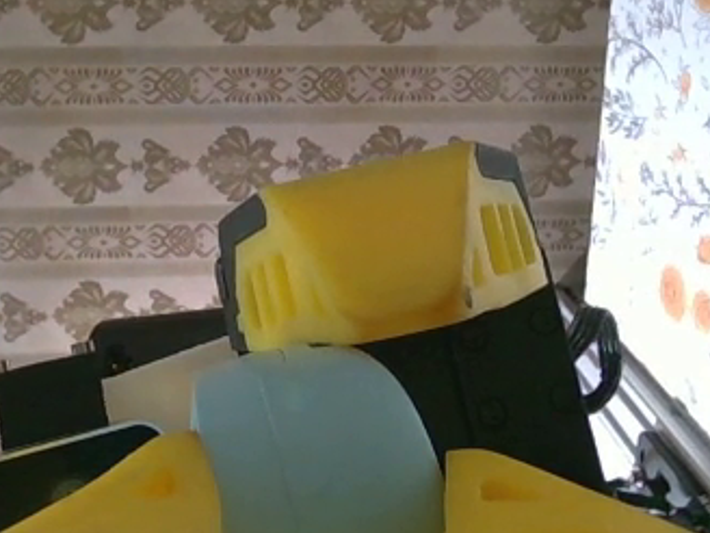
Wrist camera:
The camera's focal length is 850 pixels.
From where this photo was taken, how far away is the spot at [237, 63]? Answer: 27.9 inches
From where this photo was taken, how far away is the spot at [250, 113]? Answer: 28.6 inches
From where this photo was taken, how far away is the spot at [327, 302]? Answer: 4.4 inches
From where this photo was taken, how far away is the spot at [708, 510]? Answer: 21.0 inches
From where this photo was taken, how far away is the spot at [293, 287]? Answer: 4.9 inches
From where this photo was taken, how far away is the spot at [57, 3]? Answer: 26.5 inches
